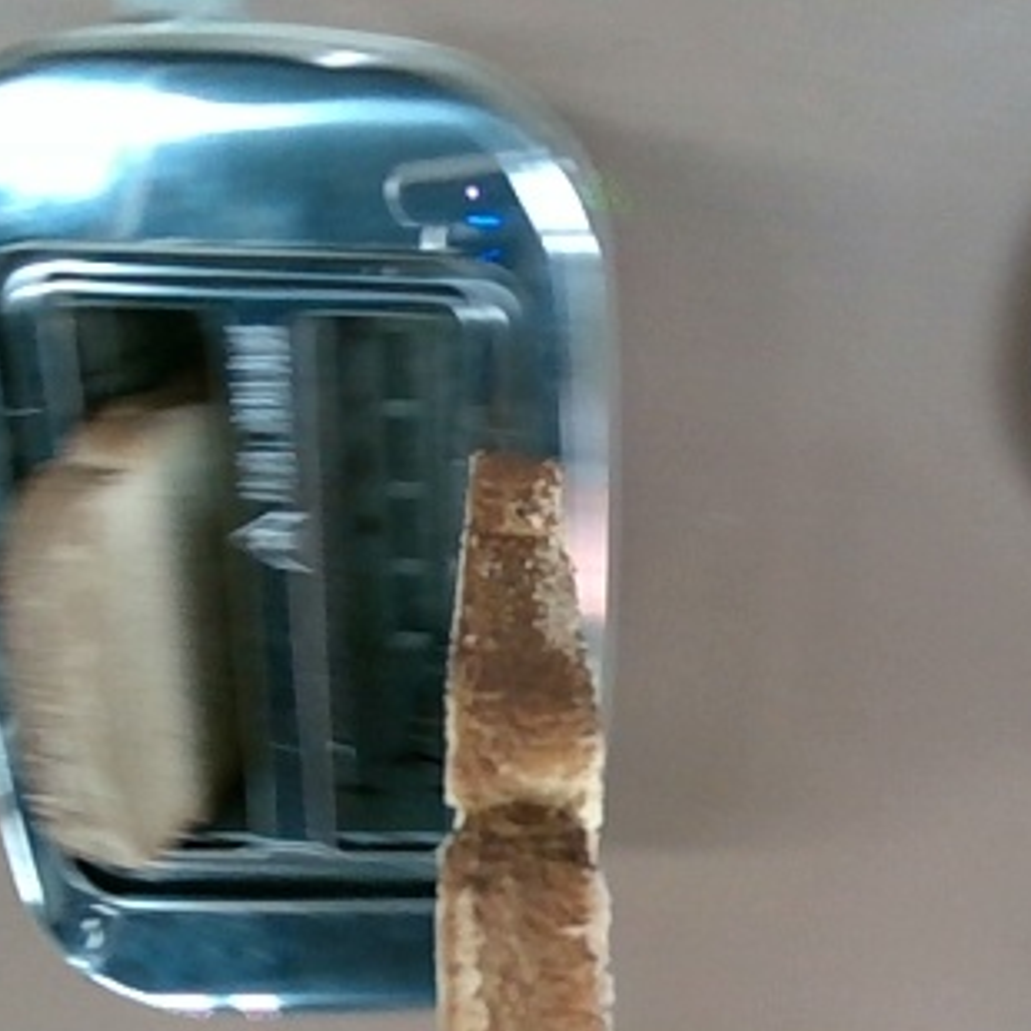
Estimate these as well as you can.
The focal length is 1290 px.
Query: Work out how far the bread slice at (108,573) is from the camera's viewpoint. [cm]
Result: 27.4 cm
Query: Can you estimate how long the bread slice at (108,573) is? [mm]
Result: 106 mm
